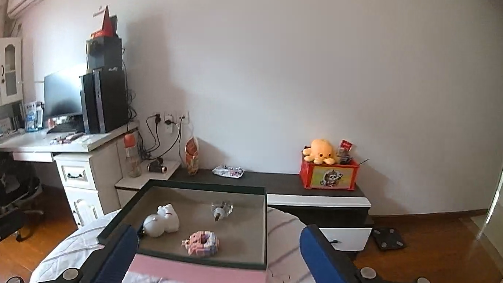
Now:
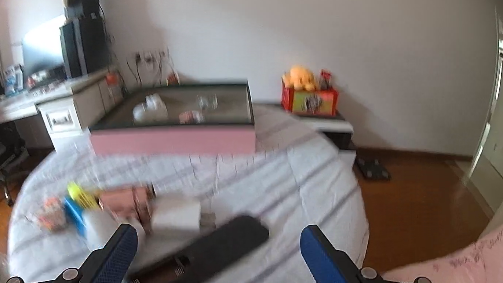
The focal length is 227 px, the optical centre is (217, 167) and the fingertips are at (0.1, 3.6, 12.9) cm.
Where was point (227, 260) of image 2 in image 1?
out of view
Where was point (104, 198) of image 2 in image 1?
out of view
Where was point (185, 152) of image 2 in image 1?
out of view
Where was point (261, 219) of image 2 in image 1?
out of view
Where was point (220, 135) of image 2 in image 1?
[229, 273]
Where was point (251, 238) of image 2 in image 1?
out of view
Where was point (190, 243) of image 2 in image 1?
out of view
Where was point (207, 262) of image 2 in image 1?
out of view
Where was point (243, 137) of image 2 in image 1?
[252, 276]
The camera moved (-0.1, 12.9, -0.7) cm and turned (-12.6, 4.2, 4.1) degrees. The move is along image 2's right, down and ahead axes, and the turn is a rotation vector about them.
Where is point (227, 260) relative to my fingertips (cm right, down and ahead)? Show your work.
In image 1: out of view, so can't triangulate
Depth ≈ 19.1 cm
Right of the camera ≈ 0.9 cm
Down from the camera ≈ 8.3 cm
Offset = (right, down, depth) - fingertips = (0.9, 8.3, 19.1) - (0.1, 3.6, 12.9) = (0.8, 4.7, 6.2) cm
Between the fingers? no
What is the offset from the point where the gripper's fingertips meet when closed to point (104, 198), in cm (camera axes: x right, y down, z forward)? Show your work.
In image 1: out of view, so can't triangulate
Depth ≈ 21.9 cm
Right of the camera ≈ -12.0 cm
Down from the camera ≈ 3.3 cm
Offset = (right, down, depth) - fingertips = (-12.0, 3.3, 21.9) - (0.1, 3.6, 12.9) = (-12.1, -0.3, 9.0) cm
Between the fingers? no
